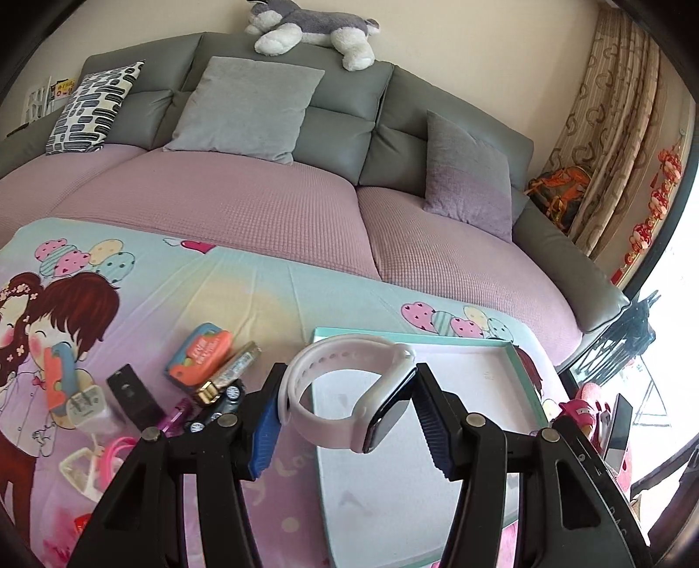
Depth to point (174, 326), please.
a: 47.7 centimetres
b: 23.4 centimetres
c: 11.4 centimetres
b
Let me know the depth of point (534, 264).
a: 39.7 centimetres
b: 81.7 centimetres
b
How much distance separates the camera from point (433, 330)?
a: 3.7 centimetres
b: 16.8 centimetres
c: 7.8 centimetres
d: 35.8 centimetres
d
